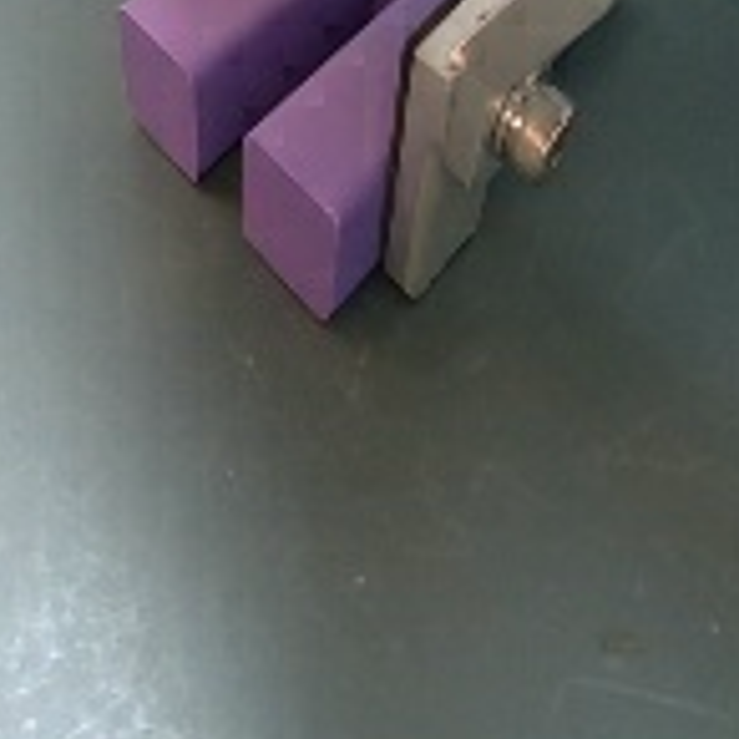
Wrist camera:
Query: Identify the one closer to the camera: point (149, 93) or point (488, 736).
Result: point (488, 736)
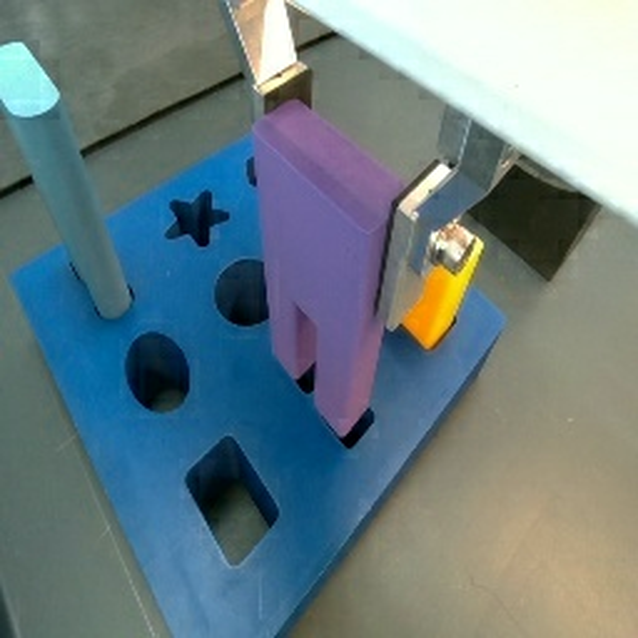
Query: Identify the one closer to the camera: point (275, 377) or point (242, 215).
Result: point (275, 377)
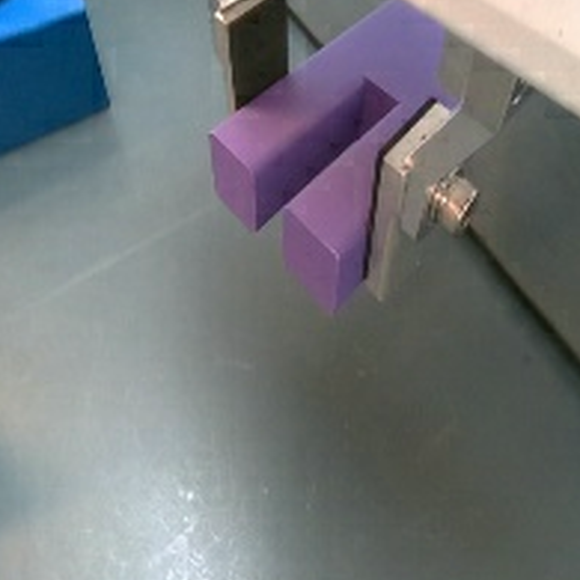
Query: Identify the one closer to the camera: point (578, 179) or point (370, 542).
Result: point (370, 542)
